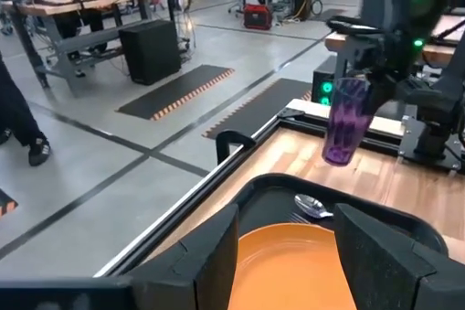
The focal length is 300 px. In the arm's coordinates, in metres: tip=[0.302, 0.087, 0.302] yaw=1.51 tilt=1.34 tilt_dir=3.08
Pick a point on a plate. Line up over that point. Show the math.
Plate: pixel (283, 273)
Spot straight below the gripper: below the image
Offset right in the image: about 0.015 m
Offset up in the image: about 0.196 m
Image right, in the arm's axes = (cos(yaw), sin(yaw)) = (cos(1.51), sin(1.51)) = (0.061, 0.998)
Image up, in the arm's axes = (-sin(yaw), cos(yaw)) = (-0.998, 0.061)
Move = offset right * image right + offset up * image up = 0.015 * (0.061, 0.998) + 0.196 * (-0.998, 0.061) = (-0.195, 0.027) m
Goal = tip + move = (0.302, 0.087) + (-0.195, 0.027) = (0.107, 0.114) m
Distance to move = sqrt((-0.195)^2 + 0.027^2) = 0.197 m
Lined up to begin with (within 0.02 m)? 0.197 >= 0.02, so no
